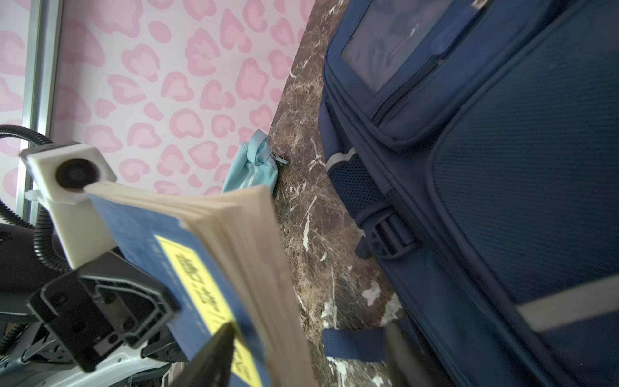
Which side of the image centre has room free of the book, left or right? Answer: right
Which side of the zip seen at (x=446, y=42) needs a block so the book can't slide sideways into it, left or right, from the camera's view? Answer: left
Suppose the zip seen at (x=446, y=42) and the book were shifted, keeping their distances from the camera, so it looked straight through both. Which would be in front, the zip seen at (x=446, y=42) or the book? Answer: the book
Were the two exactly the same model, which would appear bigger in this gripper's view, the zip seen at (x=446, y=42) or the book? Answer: the book
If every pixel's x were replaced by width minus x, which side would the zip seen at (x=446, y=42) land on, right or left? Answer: left
